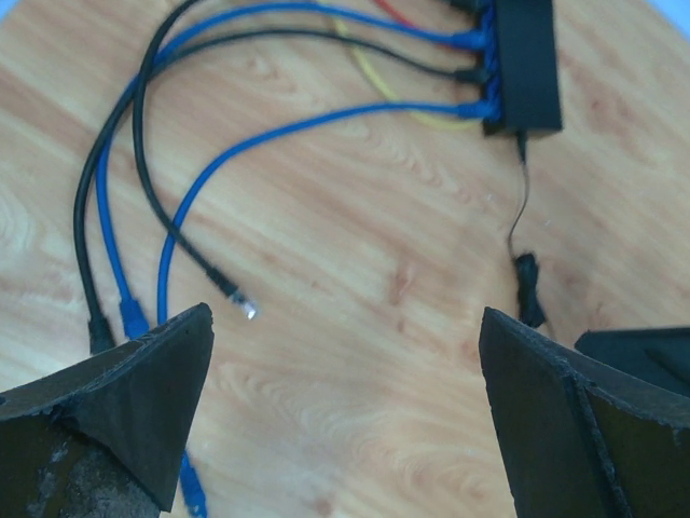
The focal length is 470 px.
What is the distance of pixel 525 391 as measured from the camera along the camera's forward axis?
11.0 cm

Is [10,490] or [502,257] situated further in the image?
[502,257]

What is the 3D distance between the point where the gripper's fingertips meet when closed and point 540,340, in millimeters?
60

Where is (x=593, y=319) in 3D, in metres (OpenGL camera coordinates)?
(0.229, -0.056, -0.425)

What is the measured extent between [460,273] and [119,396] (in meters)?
0.328

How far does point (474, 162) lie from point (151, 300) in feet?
0.920

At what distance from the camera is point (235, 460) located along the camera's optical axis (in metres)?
0.313

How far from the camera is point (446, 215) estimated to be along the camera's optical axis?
0.387m

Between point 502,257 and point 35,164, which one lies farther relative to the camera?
point 502,257

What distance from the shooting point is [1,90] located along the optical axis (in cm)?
29.3

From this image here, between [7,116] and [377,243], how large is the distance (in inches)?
10.26

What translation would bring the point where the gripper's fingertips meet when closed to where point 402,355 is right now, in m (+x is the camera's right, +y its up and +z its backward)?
(0.045, -0.056, -0.211)

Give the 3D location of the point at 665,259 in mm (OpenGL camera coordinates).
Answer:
(323, -1, -463)

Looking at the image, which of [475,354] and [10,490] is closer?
[10,490]

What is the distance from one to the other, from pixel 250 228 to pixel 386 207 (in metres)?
0.108

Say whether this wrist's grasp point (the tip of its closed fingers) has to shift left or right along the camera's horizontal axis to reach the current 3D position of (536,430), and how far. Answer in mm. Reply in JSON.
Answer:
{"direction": "right", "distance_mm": 44}

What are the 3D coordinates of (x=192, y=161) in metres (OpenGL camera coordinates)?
(-0.106, 0.068, -0.326)

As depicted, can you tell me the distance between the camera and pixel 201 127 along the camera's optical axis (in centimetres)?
33.0

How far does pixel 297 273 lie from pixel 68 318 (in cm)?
15.0

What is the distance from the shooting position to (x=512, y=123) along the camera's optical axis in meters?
0.380

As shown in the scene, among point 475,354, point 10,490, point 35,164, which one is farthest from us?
point 475,354

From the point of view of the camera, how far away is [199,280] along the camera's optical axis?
1.045 ft

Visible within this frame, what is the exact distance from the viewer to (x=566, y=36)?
45.3 cm

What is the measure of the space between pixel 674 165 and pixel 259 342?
462 mm

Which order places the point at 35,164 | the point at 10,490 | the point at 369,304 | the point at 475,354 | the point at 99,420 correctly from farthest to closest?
the point at 475,354 > the point at 369,304 > the point at 35,164 > the point at 99,420 > the point at 10,490

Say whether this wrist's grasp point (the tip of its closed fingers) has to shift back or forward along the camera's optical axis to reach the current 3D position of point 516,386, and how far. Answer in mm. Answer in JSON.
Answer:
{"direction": "back", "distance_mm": 33}

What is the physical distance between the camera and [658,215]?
46.7 centimetres
